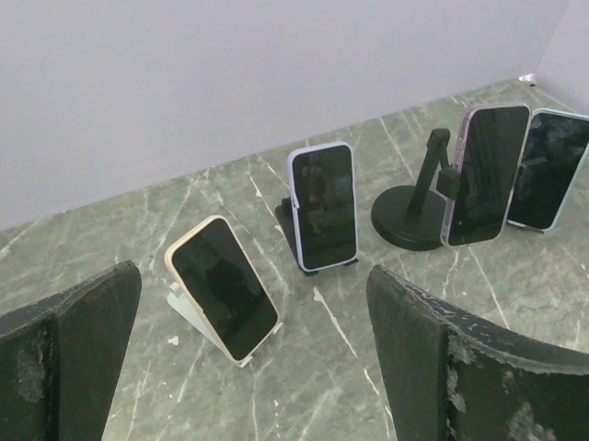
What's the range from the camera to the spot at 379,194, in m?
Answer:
0.607
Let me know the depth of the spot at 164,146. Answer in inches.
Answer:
23.2
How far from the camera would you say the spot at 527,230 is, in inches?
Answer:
22.2
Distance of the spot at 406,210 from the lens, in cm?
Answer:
56.2
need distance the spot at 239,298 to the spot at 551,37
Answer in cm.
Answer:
81.0
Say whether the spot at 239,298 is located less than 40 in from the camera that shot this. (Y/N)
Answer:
Y
